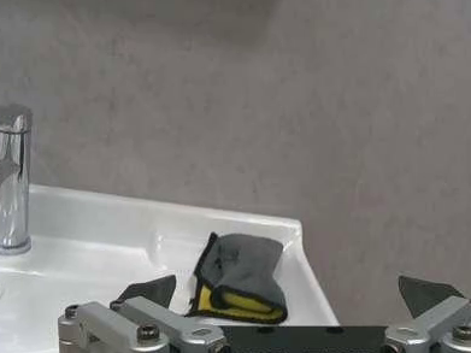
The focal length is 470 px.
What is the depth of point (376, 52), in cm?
66.4
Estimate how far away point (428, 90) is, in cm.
69.2
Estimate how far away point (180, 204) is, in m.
0.694
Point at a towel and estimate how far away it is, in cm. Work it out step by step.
Location: (242, 276)
Edge pixels: (194, 272), (278, 281)
Size in the image = √((278 − 194)² + (281 − 272)²) = 84 px
Physical size ≈ 10.9 cm
Distance = focal length × physical size ÷ size in the image = 470 × 10.9 ÷ 84 = 61.0 cm
